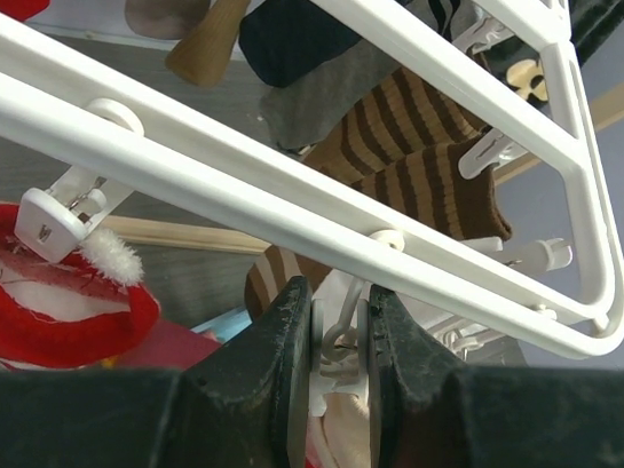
Q1. Along the viewing direction, how far away is the white peg at (341, 338)? Tell me briefly.
A1. About 14.0 cm.

Q2. Is the spot at (113, 145) further away from the camera than the spot at (579, 198)? Answer yes or no.
A2. No

Q3. Quick check: how far is the white peg at (341, 338) from the spot at (354, 367)? Tell me briefly.
A3. Looks like 1.0 cm.

Q4. What depth would a depth sensor at the camera report for the spot at (215, 52)? Tell me briefly.
A4. Maybe 48.6 cm.

Q5. Is the spot at (354, 367) less than 8 cm out from the lens? Answer yes or no.
A5. No

Q6. What distance is the spot at (569, 70) from the camera at? Tell me briefly.
A6. Around 22.4 cm.

Q7. What's the depth to the spot at (211, 58)? Answer in a sentence.
A7. The depth is 49.1 cm.

Q8. Find the distance between the spot at (188, 64) and the camera. Tell me briefly.
A8. Somewhere near 49.4 cm.

